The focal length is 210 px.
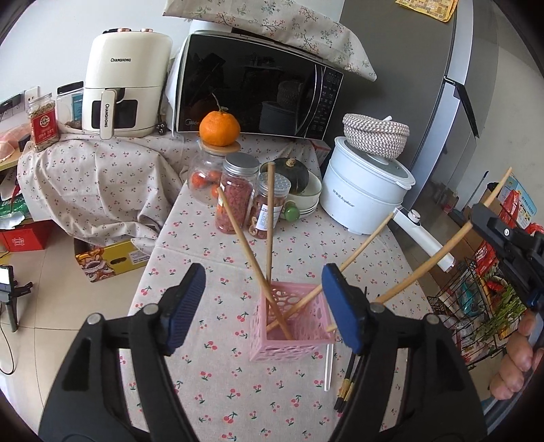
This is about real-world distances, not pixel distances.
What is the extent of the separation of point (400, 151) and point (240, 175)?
0.382m

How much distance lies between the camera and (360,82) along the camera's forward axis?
2.022 ft

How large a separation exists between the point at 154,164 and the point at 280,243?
13.79 inches

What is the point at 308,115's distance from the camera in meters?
0.549

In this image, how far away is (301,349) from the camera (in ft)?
0.637

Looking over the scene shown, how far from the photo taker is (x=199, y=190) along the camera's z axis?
445 mm

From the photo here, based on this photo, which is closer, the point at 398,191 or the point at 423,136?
the point at 398,191

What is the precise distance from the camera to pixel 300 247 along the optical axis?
1.367ft

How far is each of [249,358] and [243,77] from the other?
21.34 inches

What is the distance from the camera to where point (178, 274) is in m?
0.302

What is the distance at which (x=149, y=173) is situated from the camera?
458mm

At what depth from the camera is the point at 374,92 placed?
579mm

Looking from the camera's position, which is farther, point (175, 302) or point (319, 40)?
point (319, 40)

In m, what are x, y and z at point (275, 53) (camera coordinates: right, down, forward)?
(0.031, -0.385, 0.393)

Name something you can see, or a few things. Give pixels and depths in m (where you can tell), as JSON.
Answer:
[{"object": "microwave", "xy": [251, 91], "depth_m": 0.448}, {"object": "white electric pot", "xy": [366, 190], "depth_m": 0.412}, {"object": "wire rack", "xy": [476, 306]}, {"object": "holder stand spice jars", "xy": [236, 193], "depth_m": 0.342}, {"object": "air fryer", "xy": [124, 91], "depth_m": 0.349}, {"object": "pink perforated holder", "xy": [292, 326]}]

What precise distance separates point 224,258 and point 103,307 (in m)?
0.484

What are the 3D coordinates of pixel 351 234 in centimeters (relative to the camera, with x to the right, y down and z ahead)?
(21.9, 5.0, 48.7)

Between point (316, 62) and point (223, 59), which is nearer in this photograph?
point (223, 59)
